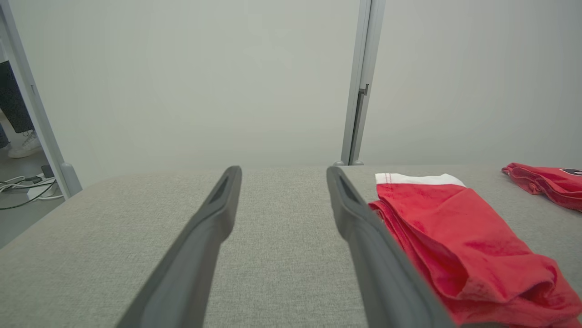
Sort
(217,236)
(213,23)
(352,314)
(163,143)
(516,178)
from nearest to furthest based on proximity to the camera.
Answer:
(217,236) < (352,314) < (516,178) < (213,23) < (163,143)

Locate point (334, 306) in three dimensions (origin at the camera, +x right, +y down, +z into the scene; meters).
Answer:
(0.042, 0.140, 0.208)

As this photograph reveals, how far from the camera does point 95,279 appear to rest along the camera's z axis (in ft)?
0.757

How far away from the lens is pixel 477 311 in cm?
16.8

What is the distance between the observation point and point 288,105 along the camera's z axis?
2.360 feet

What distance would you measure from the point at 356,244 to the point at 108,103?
2.977 ft

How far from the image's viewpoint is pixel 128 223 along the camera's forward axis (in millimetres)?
314

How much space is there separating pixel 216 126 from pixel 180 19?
31.8cm

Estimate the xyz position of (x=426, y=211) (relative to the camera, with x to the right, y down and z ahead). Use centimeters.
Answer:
(14.8, 5.7, 23.8)

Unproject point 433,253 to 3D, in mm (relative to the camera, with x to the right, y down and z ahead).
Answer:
(125, 84, 192)

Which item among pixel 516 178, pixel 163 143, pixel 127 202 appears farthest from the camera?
pixel 163 143

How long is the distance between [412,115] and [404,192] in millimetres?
590

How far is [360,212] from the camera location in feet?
0.252

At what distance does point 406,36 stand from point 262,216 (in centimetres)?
66.6

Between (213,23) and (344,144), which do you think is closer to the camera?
(213,23)

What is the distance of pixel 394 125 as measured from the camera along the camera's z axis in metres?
0.764

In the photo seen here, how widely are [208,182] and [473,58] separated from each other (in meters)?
0.841

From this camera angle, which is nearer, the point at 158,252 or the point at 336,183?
the point at 336,183

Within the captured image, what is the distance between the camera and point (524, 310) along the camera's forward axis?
0.161 metres

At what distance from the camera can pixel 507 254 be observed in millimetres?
197

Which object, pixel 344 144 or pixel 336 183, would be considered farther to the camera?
pixel 344 144

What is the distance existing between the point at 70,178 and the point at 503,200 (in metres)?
1.304

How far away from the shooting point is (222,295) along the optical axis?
0.217m
